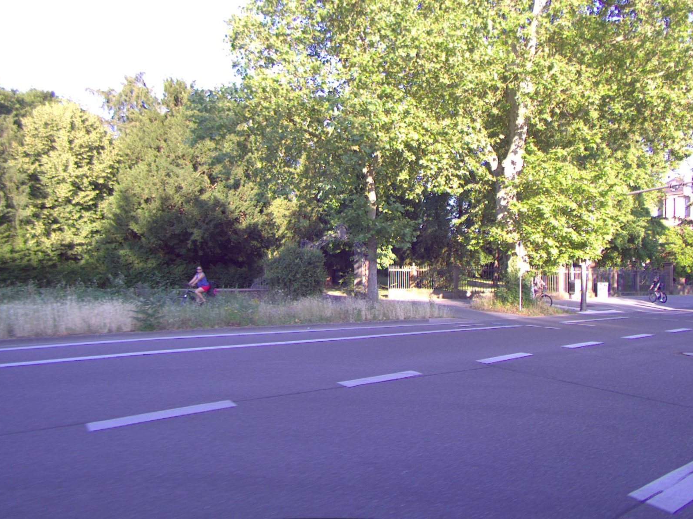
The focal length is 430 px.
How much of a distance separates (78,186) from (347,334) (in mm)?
29015

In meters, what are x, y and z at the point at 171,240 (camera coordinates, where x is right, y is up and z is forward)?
(-11.57, 1.20, 27.67)

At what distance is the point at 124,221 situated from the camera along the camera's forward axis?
27179mm

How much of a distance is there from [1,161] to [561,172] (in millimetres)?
32123

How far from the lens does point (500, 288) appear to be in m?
20.1

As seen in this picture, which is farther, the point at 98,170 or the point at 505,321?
the point at 98,170

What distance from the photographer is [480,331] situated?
11073 millimetres

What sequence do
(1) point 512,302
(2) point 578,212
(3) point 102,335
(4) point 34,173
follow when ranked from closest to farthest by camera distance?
(3) point 102,335, (1) point 512,302, (2) point 578,212, (4) point 34,173

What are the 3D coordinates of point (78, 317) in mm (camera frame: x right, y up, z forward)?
(-6050, -1267, 9383)

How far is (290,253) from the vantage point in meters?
24.9

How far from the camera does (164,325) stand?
10379 mm

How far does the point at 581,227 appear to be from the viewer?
2037 centimetres

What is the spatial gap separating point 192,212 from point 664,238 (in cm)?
4115

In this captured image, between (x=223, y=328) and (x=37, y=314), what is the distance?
4.09 meters

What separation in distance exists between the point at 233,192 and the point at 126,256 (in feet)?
25.8

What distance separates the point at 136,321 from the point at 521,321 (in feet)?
38.4

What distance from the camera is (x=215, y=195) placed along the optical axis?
27.3 meters

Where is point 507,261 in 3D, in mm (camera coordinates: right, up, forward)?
(7584, -82, 20510)

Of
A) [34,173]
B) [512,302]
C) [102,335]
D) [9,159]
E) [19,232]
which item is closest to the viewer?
[102,335]

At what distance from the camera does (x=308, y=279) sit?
24.2m

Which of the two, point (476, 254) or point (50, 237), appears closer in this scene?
point (50, 237)

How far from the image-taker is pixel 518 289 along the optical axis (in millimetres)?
19792

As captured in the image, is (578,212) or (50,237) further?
(50,237)
